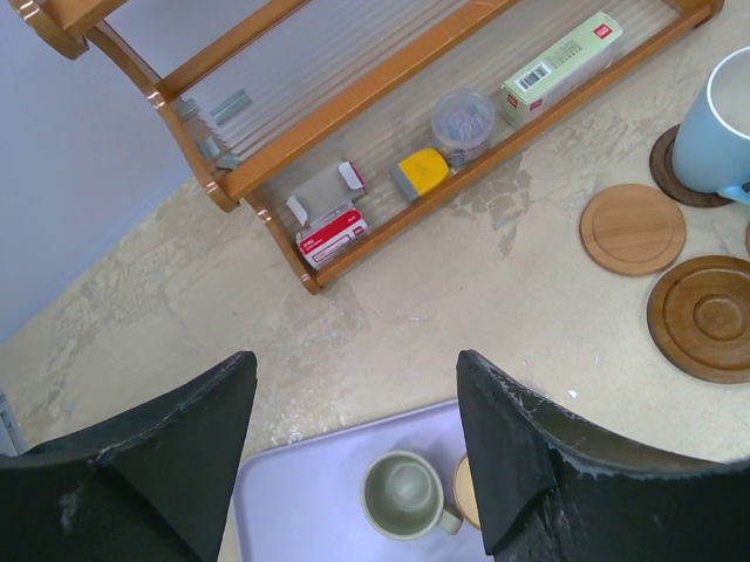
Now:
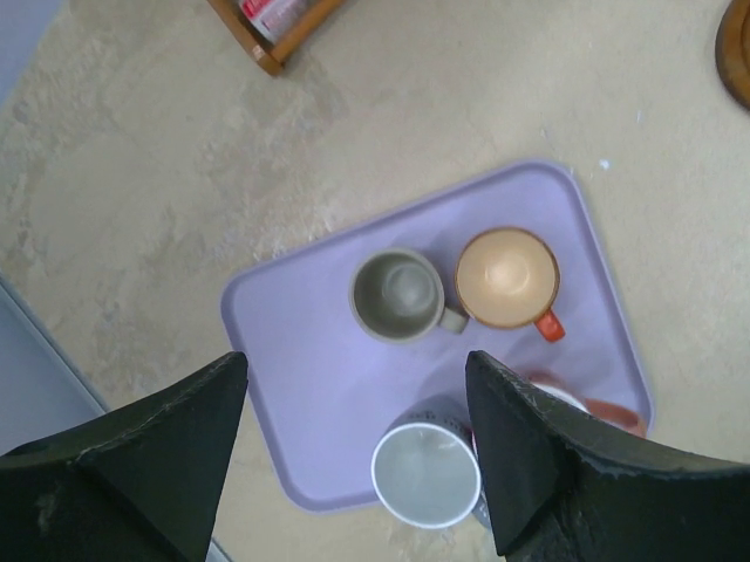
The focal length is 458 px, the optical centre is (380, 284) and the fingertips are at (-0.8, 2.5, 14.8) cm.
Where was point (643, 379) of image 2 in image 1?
out of view
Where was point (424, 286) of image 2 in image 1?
[422, 485]
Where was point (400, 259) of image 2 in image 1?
[405, 459]
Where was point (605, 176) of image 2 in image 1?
[573, 403]
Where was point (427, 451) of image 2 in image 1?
out of view
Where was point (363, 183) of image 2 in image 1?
[376, 386]
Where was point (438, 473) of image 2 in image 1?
out of view
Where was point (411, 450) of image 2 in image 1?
out of view
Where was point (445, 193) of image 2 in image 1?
[447, 404]
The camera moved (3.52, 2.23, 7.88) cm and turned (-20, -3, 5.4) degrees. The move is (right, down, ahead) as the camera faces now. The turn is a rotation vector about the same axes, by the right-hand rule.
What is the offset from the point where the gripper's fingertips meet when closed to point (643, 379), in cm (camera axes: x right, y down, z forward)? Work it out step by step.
Same point in image 1: out of view, so can't triangulate
Depth ≈ 31.1 cm
Right of the camera ≈ 18.1 cm
Down from the camera ≈ 6.5 cm
Offset = (right, down, depth) − fingertips = (18.1, 6.5, 31.1) − (-0.8, 2.5, 14.8) = (18.9, 4.0, 16.3) cm
Would closing now pinch that exact spot? no
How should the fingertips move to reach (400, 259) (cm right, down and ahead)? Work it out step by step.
Same point in image 1: (405, 459)
Lens distortion: small
Corrected for the turn = (405, 459) rotated by (20, 3, -5.4) degrees = (435, 288)
Shift in x = 435 − 400 = 35 px
Pixels from centre = 435 − 380 = 55 px
Depth = (focal length × move right − pixels from centre × move ahead) / shift = (458 × 3.52 − 55 × 7.88) / 35 = (1612.16 − 433.4) / 35 = 1178.76 / 35 = 33.7 cm
Right of the camera = (x − centre x) × depth / focal length = (400 − 380) × 33.7 / 458 = 1.5 cm
Down from the camera = (y − centre y) × depth / focal length = (259 − 284) × 33.7 / 458 = -1.8 cm
Offset = (right, down, depth) − fingertips = (1.5, -1.8, 33.7) − (-0.8, 2.5, 14.8) = (2.3, -4.3, 18.9) cm
Would closing now pinch that exact spot? no
